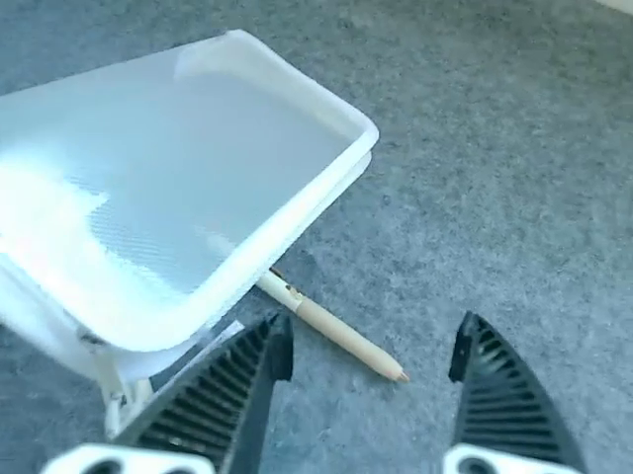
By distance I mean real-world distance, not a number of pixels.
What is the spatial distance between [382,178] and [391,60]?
0.103 meters

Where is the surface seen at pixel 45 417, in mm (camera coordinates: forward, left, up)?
(210, 134, -85)

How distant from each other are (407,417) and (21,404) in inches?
7.38

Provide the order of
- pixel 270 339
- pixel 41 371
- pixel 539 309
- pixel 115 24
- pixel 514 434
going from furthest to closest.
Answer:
pixel 115 24 > pixel 539 309 > pixel 41 371 > pixel 270 339 > pixel 514 434

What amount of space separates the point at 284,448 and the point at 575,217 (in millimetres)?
226

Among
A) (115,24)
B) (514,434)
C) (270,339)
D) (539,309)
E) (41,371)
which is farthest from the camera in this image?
(115,24)

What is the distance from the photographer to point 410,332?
0.808 ft

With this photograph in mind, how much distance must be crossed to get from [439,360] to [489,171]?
0.436 feet

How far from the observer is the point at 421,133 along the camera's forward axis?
30.5cm

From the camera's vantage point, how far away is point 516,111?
323 mm

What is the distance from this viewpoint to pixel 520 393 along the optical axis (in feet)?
0.298

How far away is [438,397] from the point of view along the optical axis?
9.17 inches

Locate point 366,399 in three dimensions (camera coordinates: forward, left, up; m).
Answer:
(0.228, -0.019, -0.083)

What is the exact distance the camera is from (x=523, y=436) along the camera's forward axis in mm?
80

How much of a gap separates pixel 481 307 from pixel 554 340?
0.144 feet

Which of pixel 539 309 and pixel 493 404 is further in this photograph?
pixel 539 309

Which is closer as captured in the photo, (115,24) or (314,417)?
(314,417)

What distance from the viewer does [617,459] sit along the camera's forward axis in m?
0.228

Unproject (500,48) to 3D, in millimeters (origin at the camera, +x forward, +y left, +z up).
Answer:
(347, -133, 147)

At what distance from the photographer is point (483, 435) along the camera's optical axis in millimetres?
81

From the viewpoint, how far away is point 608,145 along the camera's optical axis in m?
0.318

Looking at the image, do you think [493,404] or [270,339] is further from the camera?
[270,339]

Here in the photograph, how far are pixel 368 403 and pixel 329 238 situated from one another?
0.308 feet
